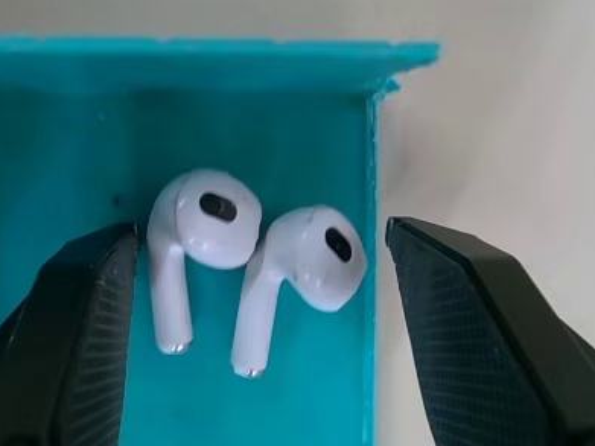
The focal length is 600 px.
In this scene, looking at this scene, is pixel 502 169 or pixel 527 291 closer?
pixel 527 291

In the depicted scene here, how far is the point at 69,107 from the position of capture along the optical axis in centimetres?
10.5

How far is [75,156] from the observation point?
0.105 m

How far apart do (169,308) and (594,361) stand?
0.214 ft

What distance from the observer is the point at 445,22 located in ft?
0.375

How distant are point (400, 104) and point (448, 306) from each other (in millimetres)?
46

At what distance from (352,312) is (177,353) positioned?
3.4 cm

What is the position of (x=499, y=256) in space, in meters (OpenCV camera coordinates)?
(0.025, 0.004, 0.079)

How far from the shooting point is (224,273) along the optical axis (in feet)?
0.366

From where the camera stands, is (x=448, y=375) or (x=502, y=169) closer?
(x=448, y=375)

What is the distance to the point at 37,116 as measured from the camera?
10.4cm

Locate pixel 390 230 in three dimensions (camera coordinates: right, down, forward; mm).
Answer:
(16, 1, 105)

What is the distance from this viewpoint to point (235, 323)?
112 mm

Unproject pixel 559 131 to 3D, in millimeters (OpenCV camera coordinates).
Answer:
(50, -18, 121)

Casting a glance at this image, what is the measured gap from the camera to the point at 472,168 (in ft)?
0.385

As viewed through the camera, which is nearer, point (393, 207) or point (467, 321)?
point (467, 321)

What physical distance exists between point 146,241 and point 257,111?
3.1 centimetres

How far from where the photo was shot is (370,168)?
114 mm

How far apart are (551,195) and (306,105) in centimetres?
5.1

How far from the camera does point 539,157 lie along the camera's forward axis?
0.120 meters

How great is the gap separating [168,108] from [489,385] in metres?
0.070
